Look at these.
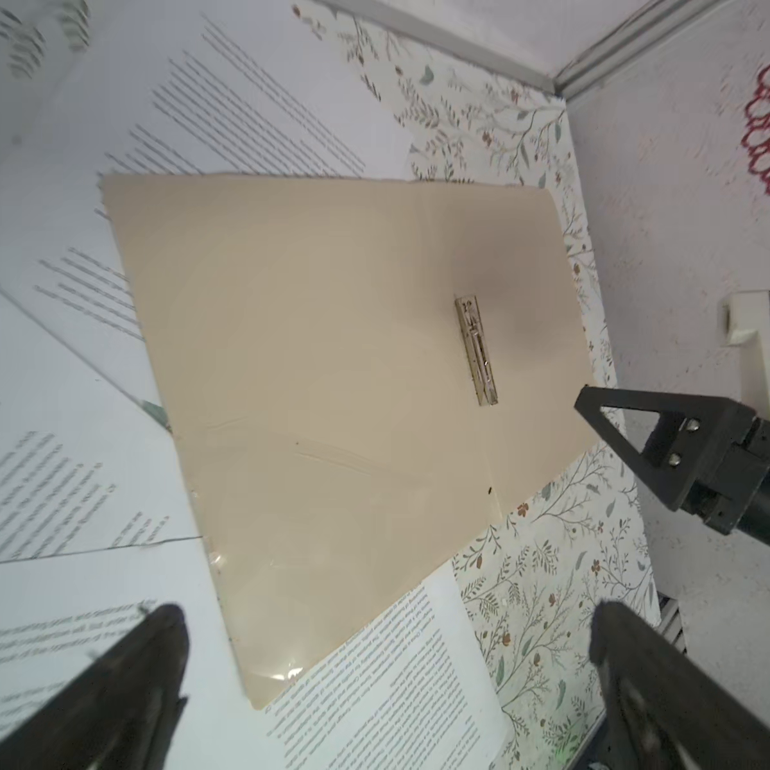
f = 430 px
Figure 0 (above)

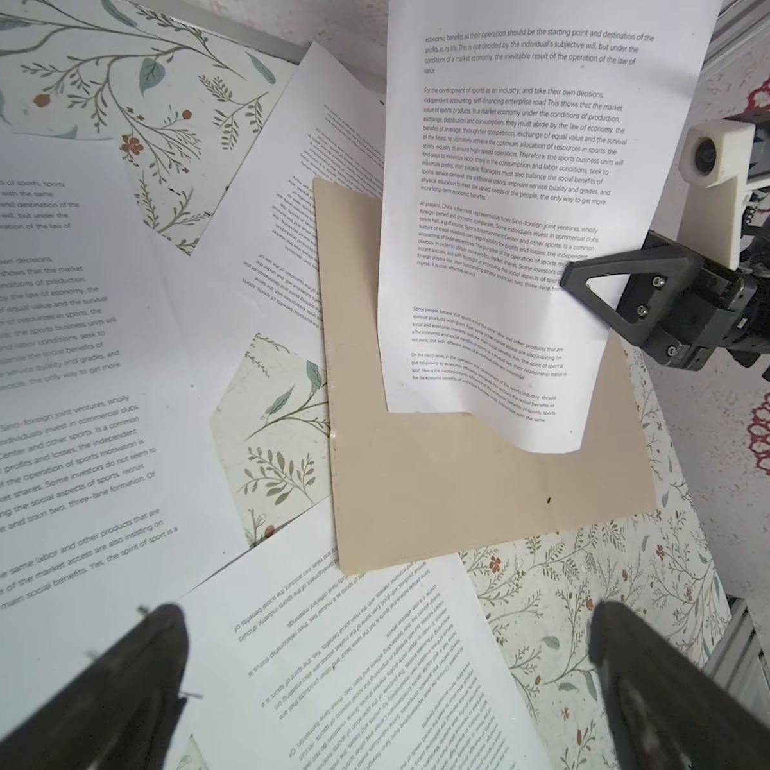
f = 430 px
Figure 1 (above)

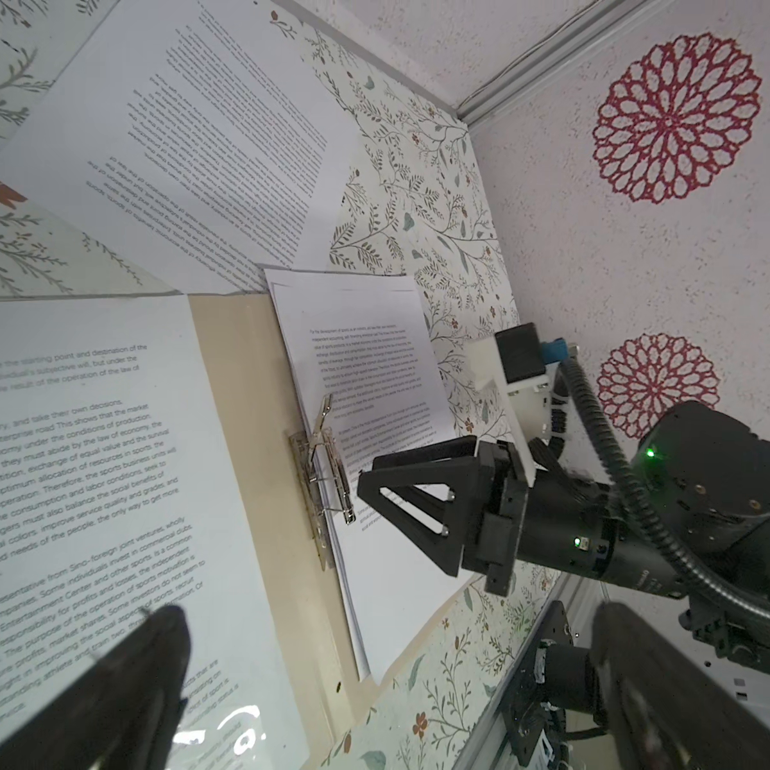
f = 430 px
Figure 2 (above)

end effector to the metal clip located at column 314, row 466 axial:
8.3 in.
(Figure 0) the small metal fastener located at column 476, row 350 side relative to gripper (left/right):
Right.
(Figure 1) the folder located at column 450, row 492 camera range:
14.6 in.
